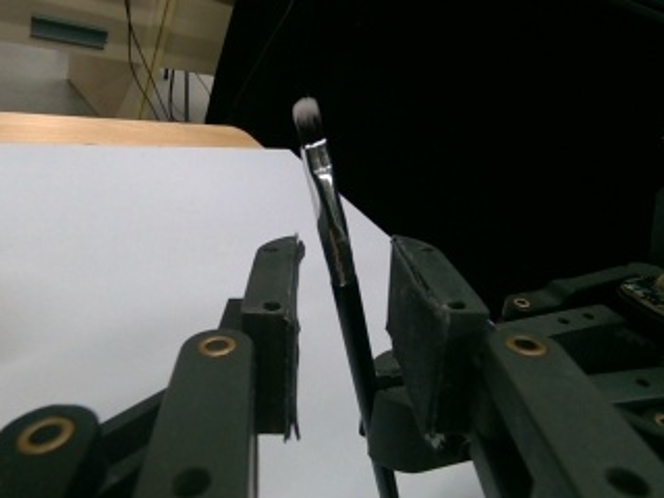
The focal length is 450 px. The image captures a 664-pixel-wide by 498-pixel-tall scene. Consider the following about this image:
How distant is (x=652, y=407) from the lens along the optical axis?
4.62 inches

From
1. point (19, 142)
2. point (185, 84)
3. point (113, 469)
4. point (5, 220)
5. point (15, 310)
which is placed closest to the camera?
point (113, 469)

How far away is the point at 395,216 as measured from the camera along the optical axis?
53.19 inches

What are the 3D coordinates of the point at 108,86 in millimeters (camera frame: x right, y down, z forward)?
(-843, -616, 1637)

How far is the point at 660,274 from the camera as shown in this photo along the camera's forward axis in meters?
0.163

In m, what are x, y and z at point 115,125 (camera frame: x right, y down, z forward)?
(-0.248, -0.141, 0.497)

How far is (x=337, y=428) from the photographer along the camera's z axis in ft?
0.917

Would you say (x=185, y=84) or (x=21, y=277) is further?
(x=185, y=84)

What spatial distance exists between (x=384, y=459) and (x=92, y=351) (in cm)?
19.7

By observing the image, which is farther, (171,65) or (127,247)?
(171,65)

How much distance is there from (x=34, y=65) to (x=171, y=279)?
2.049 meters

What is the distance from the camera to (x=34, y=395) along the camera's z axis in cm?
21.0

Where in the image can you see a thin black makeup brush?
(337, 258)

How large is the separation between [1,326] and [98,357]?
5.3 cm

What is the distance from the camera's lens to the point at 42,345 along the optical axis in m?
0.232

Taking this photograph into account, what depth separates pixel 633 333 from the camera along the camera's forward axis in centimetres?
15.0

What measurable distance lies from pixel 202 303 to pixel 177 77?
5.371ft

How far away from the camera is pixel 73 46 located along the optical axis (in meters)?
1.295
